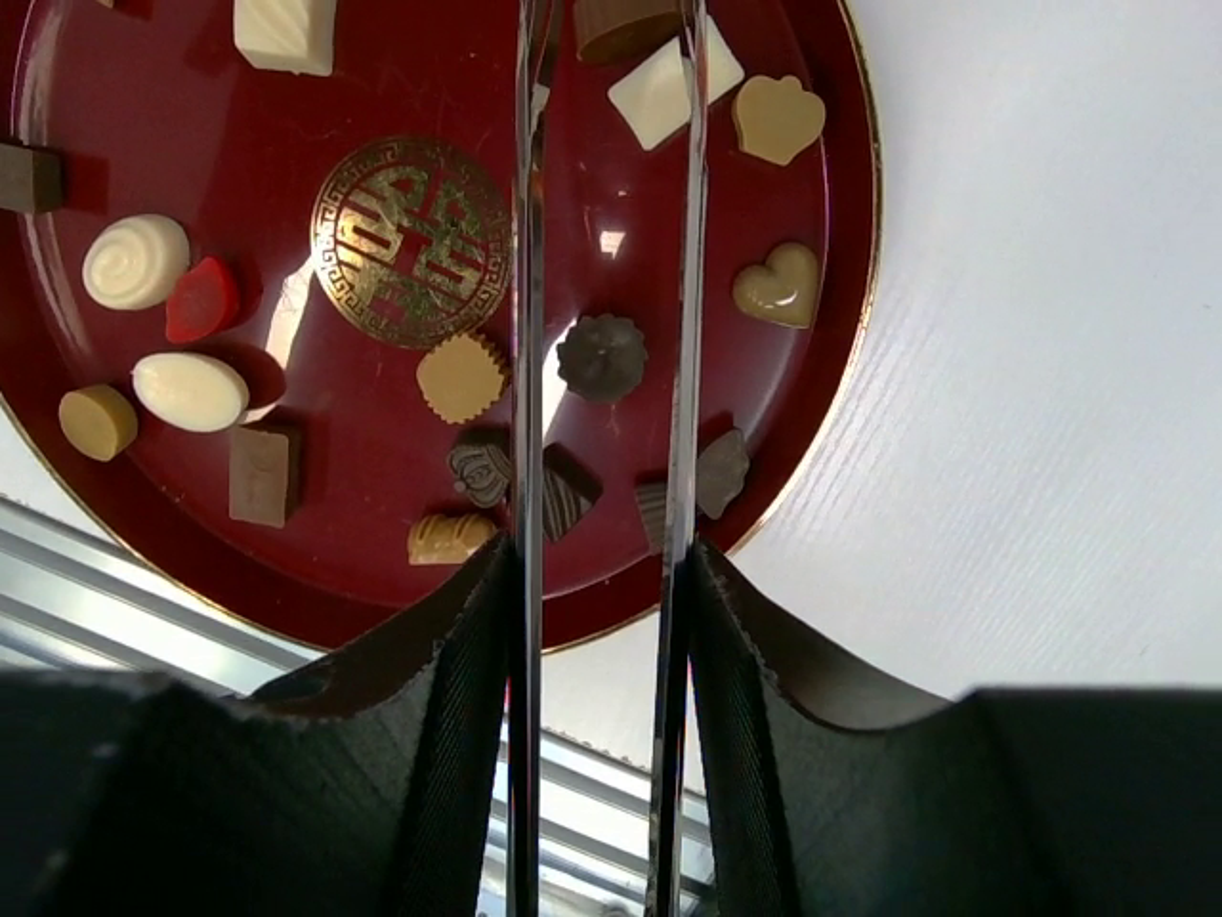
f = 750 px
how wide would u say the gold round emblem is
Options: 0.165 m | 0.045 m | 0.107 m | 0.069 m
0.069 m
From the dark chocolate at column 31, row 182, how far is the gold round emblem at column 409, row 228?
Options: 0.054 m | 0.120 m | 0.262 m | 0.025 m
0.120 m
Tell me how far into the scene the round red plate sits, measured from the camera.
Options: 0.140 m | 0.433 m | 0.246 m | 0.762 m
0.246 m
